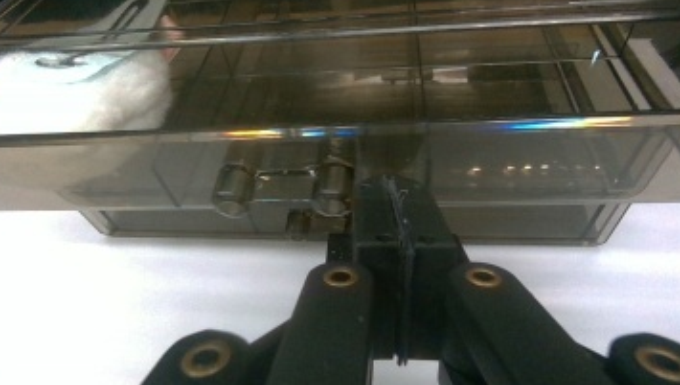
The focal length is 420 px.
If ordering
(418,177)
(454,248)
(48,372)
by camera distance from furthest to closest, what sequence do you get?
1. (48,372)
2. (418,177)
3. (454,248)

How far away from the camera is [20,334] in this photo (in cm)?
18.2

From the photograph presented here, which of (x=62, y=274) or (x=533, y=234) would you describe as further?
(x=62, y=274)

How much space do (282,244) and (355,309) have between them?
0.443 ft

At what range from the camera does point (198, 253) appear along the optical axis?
19.8cm

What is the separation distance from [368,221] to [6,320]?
0.19 meters

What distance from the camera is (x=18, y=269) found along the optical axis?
8.03 inches

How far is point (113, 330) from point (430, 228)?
0.520ft

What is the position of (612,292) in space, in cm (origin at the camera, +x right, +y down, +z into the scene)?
(10.8, 4.0, 16.3)

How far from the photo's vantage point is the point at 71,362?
0.17m

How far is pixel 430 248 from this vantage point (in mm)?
75

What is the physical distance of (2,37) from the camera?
0.13m

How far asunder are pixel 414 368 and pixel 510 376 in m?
0.11

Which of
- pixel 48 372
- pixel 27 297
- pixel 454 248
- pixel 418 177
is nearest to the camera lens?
pixel 454 248

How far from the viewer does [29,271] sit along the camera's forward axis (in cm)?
20.3

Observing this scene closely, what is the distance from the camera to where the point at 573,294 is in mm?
165

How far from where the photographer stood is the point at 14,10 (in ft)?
0.48

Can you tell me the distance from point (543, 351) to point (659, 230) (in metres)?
0.17

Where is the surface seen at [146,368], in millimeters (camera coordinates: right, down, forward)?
(-77, 70, 166)

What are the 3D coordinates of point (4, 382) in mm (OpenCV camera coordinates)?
(-135, 76, 169)

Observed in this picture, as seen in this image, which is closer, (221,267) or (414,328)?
(414,328)

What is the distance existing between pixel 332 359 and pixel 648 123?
0.261 feet

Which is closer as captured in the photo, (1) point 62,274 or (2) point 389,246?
(2) point 389,246
